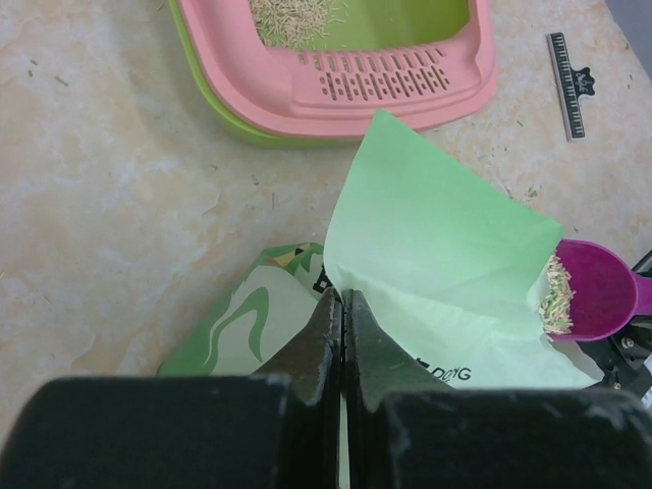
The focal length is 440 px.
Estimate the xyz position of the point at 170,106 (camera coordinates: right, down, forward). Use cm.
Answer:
(-13.6, -12.1, 39.2)

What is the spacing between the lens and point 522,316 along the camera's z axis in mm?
193

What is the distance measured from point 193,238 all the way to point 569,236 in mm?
429

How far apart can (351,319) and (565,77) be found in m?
0.582

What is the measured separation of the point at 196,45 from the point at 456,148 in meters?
0.295

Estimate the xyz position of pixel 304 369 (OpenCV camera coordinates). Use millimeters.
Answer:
(-4, 23, 83)

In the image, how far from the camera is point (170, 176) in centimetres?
38.1

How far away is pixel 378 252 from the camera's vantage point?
0.531ft

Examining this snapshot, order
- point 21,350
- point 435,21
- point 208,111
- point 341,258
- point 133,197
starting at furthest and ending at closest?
1. point 435,21
2. point 208,111
3. point 133,197
4. point 21,350
5. point 341,258

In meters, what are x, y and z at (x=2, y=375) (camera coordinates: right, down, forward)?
(-0.229, 0.093, 0.319)

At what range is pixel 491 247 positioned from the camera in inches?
6.97

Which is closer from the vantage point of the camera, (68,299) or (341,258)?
(341,258)

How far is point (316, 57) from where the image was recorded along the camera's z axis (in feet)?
1.121

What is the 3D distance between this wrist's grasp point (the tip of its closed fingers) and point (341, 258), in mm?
17

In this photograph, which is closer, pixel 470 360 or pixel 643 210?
pixel 470 360

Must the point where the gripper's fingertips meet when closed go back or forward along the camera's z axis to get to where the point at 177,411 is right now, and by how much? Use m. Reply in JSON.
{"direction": "back", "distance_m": 0.116}

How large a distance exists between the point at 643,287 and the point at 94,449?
300mm

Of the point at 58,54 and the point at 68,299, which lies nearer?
the point at 68,299

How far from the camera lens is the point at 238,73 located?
30.7 centimetres

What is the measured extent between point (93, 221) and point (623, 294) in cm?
37.7

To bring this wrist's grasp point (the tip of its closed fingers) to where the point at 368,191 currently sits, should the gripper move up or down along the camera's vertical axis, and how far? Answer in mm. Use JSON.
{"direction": "up", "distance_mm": 38}

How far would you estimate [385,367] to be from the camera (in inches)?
3.27

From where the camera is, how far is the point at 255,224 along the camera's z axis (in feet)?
1.302

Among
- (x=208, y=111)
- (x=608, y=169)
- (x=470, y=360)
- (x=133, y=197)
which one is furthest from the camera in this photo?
(x=608, y=169)

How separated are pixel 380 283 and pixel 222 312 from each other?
0.218 m

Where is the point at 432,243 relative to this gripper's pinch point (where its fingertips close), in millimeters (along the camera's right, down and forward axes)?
(34, -20, 19)

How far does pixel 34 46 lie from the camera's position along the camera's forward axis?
0.365 m
